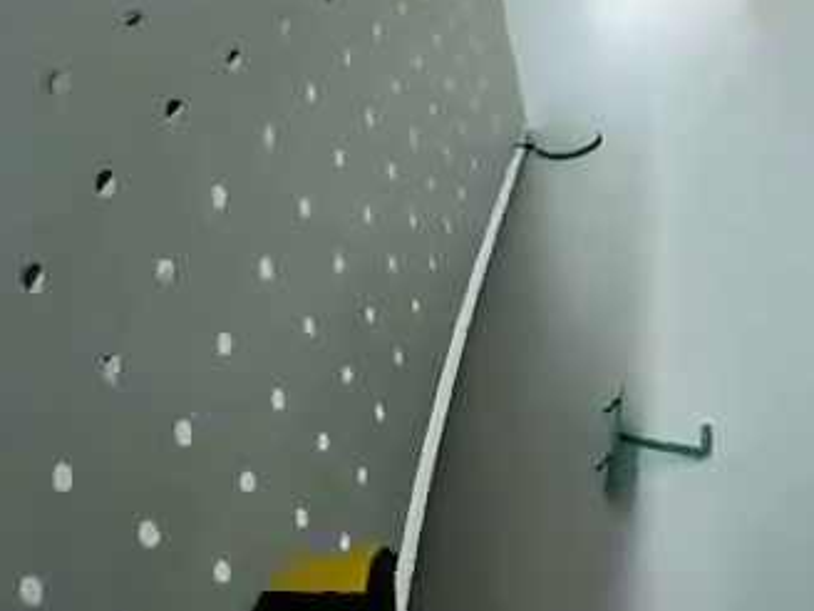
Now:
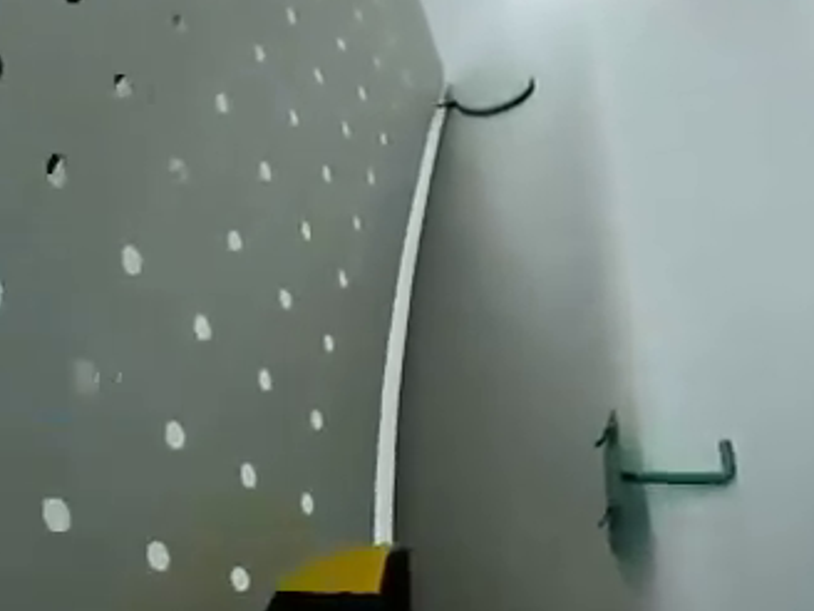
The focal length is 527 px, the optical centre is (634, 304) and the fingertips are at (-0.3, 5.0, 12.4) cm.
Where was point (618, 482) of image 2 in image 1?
[617, 440]
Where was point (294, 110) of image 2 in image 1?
[372, 112]
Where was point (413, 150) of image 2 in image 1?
[493, 179]
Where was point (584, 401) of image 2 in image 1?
[602, 380]
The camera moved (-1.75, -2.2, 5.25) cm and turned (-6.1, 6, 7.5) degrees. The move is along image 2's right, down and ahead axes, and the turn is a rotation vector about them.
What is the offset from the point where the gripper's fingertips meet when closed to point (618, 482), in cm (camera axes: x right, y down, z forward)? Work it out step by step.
Same point in image 1: (617, 440)
Lens distortion: small
With the camera's turn undone = (617, 440) rotated by (6.1, -6, -7.5) degrees = (577, 387)
Disparity in y = 387 - 482 = -95 px
Pixels from centre = 387 - 304 = 83 px
Depth = (focal length * move down - pixels from centre * move ahead) / disparity = (527 * (-2.2) - 83 * 5.25) / (-95) = (-1159.4 - 435.75) / (-95) = -1595.15 / (-95) = 16.8 cm
Right of the camera: about -0.5 cm
Down from the camera: about 5.9 cm
From the fingertips = (right, down, depth) - fingertips = (-0.5, 5.9, 16.8) - (-0.3, 5.0, 12.4) = (-0.2, 0.9, 4.4) cm
Between the fingers? no
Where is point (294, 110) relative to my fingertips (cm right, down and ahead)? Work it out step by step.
Same point in image 1: (372, 112)
Lens distortion: too large to triangulate
Depth by eye: about 13.2 cm
Right of the camera: about -10.7 cm
Down from the camera: about -6.1 cm
From the fingertips = (right, down, depth) - fingertips = (-10.7, -6.1, 13.2) - (-0.3, 5.0, 12.4) = (-10.4, -11.1, 0.8) cm
Between the fingers? no
